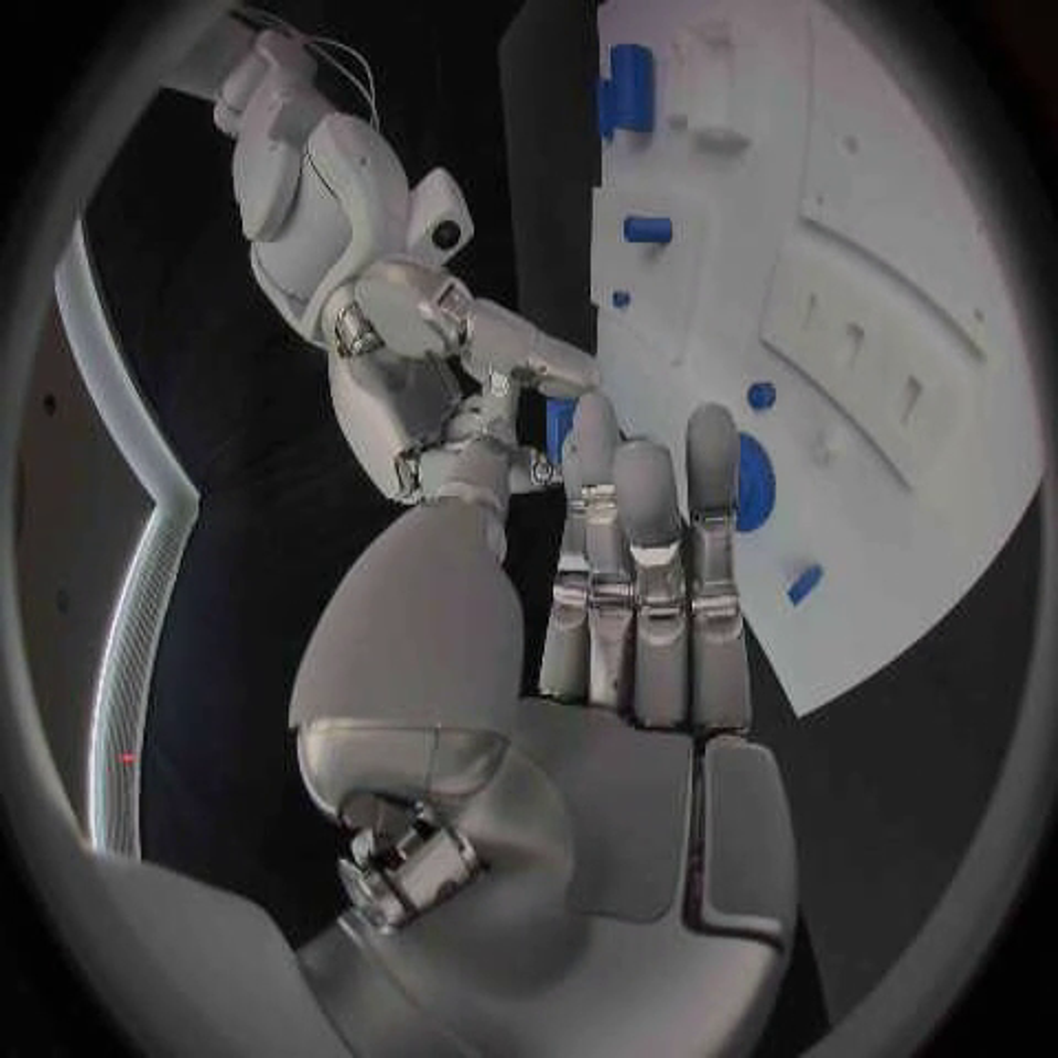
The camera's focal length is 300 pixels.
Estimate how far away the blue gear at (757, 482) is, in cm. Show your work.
Actual span ≈ 4.8 cm
Edge pixels: (757, 441), (757, 530)
Apparent span = 530 − 441 = 89 px
Depth = focal length × actual span ÷ apparent span = 300 × 4.8 ÷ 89 = 16.2 cm
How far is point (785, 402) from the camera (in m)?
0.137
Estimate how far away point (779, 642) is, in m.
0.187
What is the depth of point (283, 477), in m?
1.010
